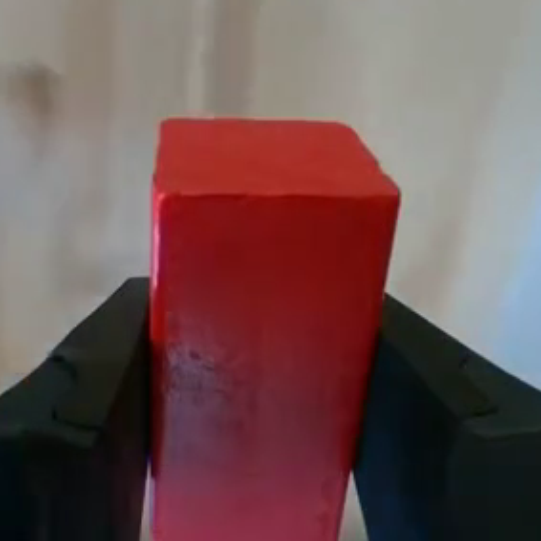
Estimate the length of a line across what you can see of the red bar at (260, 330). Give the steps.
Real size ≈ 2.8 cm
Endpoints: (151, 330), (375, 330)
Size in pixels = 375 - 151 = 224 px
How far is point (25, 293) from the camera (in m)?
0.206
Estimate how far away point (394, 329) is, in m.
0.084
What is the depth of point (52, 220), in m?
0.198
